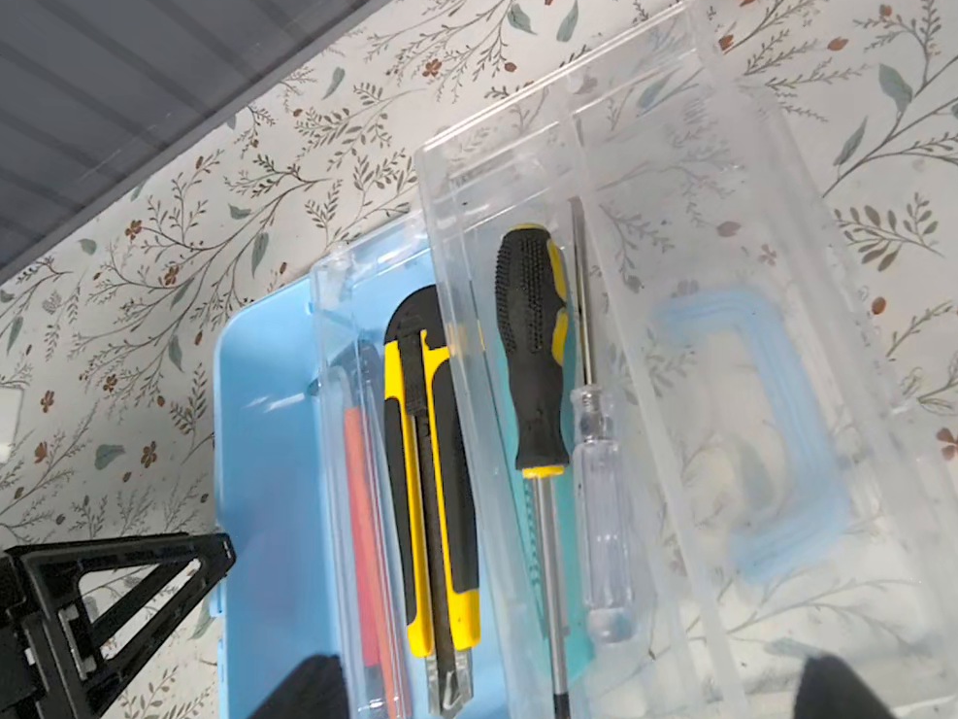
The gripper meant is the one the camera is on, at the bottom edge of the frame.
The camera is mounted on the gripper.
The distance separating the screwdriver at (538, 401) from the fingertips is 6 inches.
